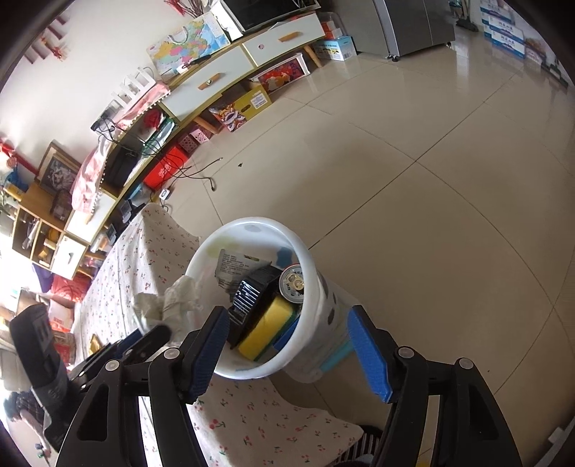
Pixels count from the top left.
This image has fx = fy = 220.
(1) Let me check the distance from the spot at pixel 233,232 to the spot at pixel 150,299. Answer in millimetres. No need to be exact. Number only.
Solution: 137
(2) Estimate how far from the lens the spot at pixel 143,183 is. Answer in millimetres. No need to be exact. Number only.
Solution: 1020
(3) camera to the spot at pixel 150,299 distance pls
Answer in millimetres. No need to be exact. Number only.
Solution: 186
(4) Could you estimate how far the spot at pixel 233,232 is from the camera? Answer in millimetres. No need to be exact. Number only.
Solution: 282
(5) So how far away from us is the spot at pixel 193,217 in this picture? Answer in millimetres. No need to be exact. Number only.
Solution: 834
